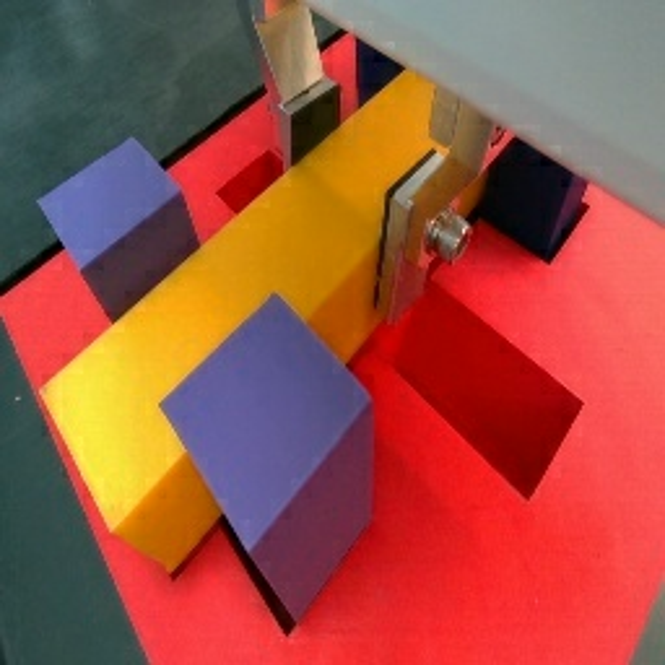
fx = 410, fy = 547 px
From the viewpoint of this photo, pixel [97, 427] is 0.09 m away.
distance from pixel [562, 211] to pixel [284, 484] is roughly 0.13 m
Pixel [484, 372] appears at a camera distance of 0.16 m.
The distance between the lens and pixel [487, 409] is 0.17 m.
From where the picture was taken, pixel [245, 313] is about 0.11 m away.
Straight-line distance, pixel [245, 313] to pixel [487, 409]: 0.11 m.
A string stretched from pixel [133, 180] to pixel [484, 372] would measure 0.13 m.
